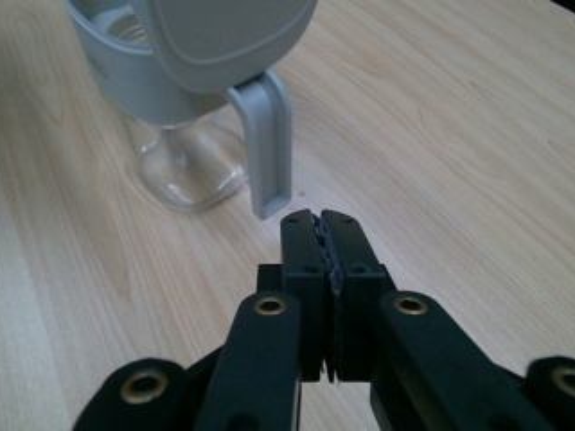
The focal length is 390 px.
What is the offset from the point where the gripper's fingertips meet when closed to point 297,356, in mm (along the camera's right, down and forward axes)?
(-6, 13, -52)

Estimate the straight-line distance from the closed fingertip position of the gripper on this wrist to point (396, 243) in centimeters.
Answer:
12.4

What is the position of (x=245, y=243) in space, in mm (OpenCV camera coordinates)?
(-24, 16, 218)

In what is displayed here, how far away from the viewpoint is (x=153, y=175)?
242 millimetres

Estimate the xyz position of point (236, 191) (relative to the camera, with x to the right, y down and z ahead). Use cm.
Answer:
(-3.2, -1.5, 24.0)

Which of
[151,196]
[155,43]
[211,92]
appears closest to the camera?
[155,43]

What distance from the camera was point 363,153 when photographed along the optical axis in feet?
0.865

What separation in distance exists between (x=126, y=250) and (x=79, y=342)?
0.051 meters

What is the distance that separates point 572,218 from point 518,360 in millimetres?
107

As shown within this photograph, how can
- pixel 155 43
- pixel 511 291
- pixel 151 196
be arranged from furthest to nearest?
pixel 151 196 → pixel 511 291 → pixel 155 43

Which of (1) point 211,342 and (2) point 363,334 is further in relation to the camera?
(1) point 211,342

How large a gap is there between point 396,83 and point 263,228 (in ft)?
0.567

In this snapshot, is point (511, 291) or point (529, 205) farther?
point (529, 205)

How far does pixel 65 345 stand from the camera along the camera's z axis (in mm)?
181

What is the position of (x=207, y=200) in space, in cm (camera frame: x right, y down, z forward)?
(-4.8, -0.9, 23.2)

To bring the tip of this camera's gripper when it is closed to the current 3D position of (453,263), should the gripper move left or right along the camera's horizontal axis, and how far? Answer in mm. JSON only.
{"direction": "right", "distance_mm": 85}

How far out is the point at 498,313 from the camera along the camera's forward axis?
0.663 ft

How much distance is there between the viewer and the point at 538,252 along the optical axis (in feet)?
0.739

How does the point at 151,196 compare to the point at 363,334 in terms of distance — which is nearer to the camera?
the point at 363,334

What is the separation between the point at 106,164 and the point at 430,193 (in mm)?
206

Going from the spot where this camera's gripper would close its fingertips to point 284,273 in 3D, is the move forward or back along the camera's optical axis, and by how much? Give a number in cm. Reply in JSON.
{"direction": "back", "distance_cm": 3.2}

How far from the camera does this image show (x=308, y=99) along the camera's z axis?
29.2 centimetres

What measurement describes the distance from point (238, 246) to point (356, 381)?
0.470 feet

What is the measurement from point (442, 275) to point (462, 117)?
0.454 ft

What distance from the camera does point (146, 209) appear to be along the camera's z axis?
0.747ft

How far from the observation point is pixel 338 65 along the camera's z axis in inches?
12.58

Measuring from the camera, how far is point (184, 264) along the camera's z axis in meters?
0.208
